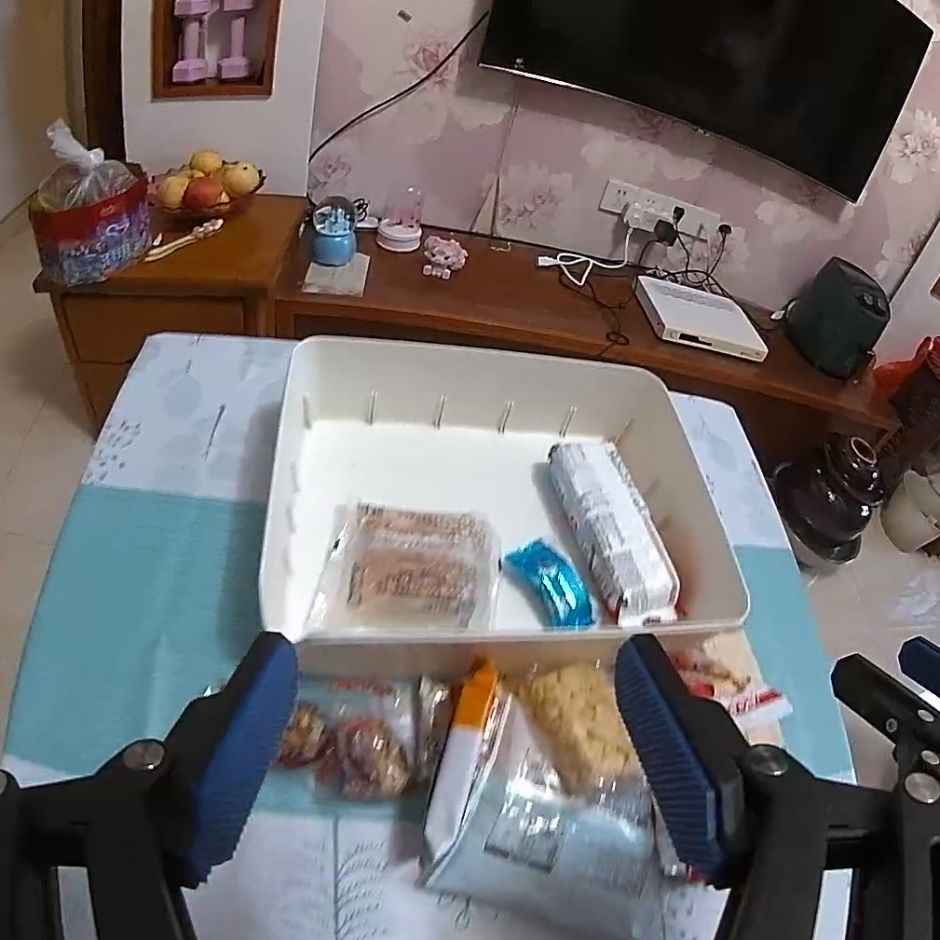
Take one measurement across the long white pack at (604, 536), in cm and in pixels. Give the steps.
Actual size ≈ 6.2 cm
Opposite edges: (578, 548), (650, 517)
Apparent size = √((650 - 578)² + (548 - 517)²) = 78 px
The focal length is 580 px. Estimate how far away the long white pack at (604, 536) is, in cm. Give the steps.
Distance from the camera = focal length · actual size / apparent size = 580 · 6.2 / 78 = 46.1 cm
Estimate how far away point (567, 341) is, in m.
1.157
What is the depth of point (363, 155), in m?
1.175
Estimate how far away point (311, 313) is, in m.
1.096
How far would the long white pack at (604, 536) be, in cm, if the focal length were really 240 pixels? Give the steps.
Distance from the camera = focal length · actual size / apparent size = 240 · 6.2 / 78 = 19.1 cm
